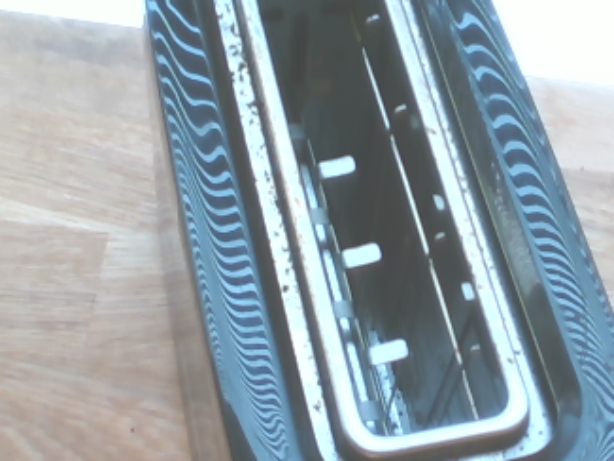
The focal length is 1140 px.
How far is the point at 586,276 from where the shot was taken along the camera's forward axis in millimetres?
234

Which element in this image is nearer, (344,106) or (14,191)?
(344,106)

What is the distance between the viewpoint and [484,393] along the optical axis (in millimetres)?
235

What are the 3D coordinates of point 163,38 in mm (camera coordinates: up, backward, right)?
(43, -260, -32)

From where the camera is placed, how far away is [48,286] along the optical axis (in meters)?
0.393

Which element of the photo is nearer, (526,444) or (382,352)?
(526,444)

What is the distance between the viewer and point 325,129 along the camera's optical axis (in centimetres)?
31.7

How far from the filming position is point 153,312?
39.0cm

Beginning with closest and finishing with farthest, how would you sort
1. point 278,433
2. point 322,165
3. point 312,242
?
point 278,433
point 312,242
point 322,165

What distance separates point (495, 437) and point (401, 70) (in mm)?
93

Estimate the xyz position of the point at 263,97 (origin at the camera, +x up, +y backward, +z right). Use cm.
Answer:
(3.0, -25.5, -1.0)

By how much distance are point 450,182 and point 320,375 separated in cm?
5.6

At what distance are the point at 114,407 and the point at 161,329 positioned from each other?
0.101ft

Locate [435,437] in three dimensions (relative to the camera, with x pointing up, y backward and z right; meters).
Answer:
(-0.040, -0.218, 0.025)

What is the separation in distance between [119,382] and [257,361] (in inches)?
6.54

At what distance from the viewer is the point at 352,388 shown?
0.223 metres

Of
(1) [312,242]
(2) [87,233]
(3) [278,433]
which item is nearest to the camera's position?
(3) [278,433]

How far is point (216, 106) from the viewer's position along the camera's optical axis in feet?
0.826

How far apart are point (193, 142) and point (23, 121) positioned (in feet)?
0.647

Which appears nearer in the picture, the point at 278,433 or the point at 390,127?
the point at 278,433

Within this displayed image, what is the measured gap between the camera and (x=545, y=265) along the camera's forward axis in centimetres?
23.6

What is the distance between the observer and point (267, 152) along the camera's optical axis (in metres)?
0.248

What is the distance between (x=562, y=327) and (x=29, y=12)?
29.2 centimetres
